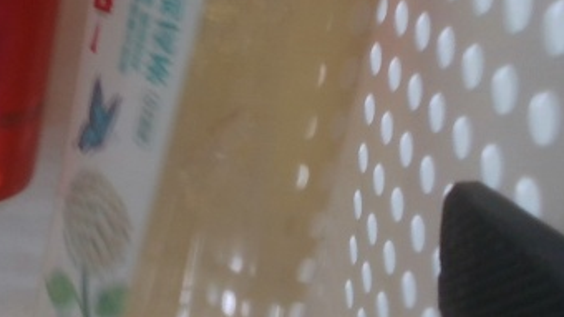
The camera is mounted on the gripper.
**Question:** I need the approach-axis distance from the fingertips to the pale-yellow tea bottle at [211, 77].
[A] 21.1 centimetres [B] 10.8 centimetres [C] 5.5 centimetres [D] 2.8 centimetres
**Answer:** [C] 5.5 centimetres

